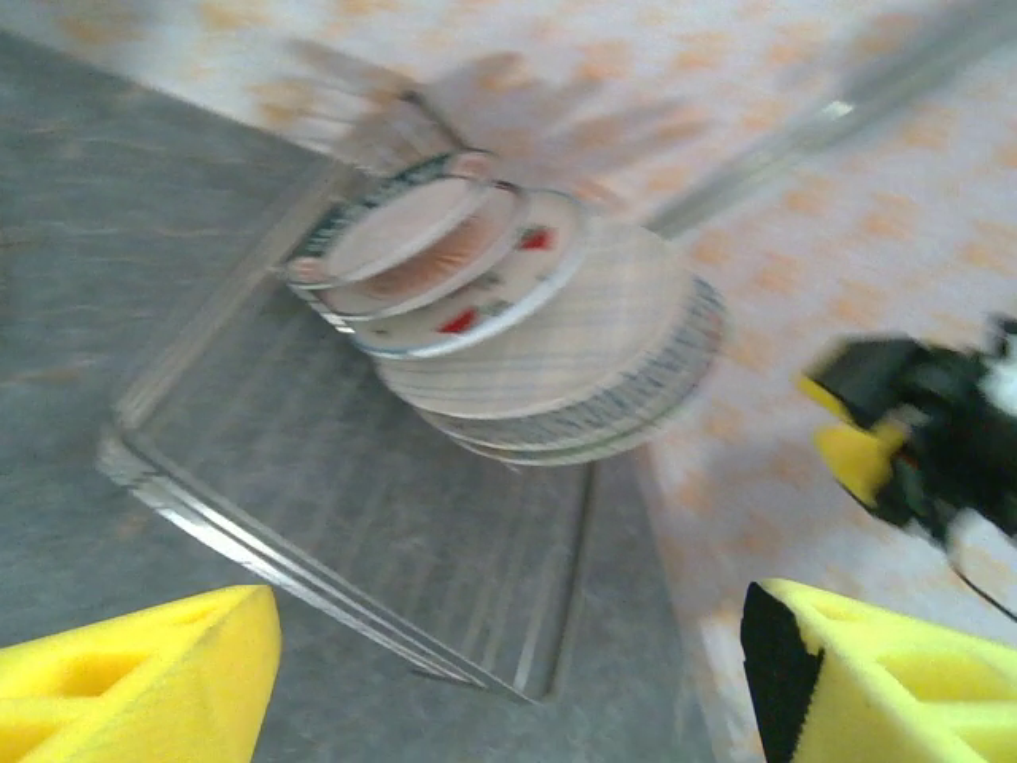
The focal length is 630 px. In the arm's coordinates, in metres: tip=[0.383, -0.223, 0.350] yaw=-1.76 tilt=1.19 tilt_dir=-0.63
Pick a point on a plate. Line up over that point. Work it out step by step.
Plate: at (520, 285)
Going straight down, the gripper lands at: (10, 717)
Offset right in the picture ≈ 0.179 m
Offset up in the picture ≈ 0.267 m
Picture right, in the arm's axes = (cos(yaw), sin(yaw)) = (cos(-1.76), sin(-1.76)) = (-0.188, -0.982)
Picture up, in the arm's axes = (-sin(yaw), cos(yaw)) = (0.982, -0.188)
Move = offset right · picture right + offset up · picture up = 0.179 · (-0.188, -0.982) + 0.267 · (0.982, -0.188) = (0.229, -0.226) m
Target = tip + move = (0.383, -0.223) + (0.229, -0.226) = (0.612, -0.449) m
Length of the move = √(0.229² + (-0.226)²) = 0.322 m
Lined up before moving (within 0.02 m)? 0.322 ≥ 0.02, so no
